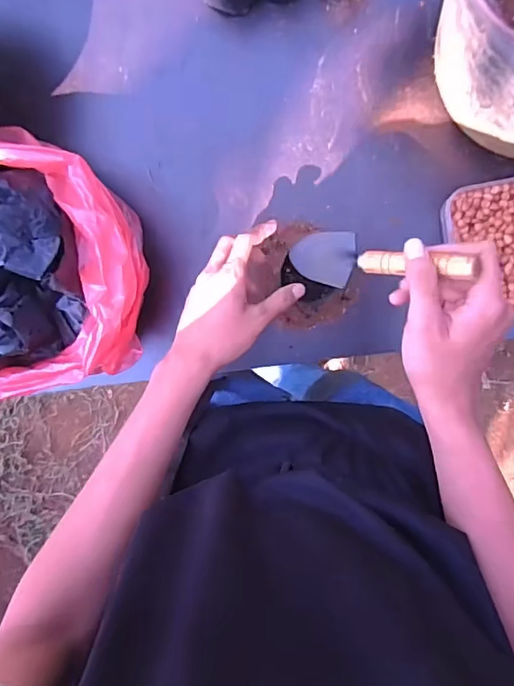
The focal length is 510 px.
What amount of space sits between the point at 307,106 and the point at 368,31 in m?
0.101

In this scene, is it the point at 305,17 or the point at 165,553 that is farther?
the point at 305,17

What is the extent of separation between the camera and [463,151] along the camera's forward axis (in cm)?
57.6

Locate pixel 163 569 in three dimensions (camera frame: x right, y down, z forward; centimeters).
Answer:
(-5.5, 13.3, 30.4)

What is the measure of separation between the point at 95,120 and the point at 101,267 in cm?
24.0

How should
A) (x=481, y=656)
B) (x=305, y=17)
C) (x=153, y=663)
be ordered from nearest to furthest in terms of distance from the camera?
(x=153, y=663) → (x=481, y=656) → (x=305, y=17)

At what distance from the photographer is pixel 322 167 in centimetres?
58.8

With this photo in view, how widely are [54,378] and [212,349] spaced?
16.4 cm

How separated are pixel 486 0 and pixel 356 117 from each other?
0.749ft

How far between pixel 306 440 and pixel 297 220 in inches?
10.61

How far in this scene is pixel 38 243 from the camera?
49.1 cm

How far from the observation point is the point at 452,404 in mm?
381

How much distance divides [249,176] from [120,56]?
200mm

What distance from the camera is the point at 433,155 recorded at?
0.572m

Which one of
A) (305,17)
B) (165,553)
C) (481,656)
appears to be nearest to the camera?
(481,656)

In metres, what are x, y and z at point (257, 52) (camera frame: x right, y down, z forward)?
(0.000, -0.328, 0.571)

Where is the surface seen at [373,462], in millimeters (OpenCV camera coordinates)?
(102, 105, 458)

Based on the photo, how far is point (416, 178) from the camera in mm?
571

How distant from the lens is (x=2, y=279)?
1.601ft

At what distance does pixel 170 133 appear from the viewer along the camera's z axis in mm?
589

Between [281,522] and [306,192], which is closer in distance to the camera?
[281,522]

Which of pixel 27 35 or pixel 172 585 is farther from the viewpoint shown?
pixel 27 35

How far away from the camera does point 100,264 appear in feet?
1.534
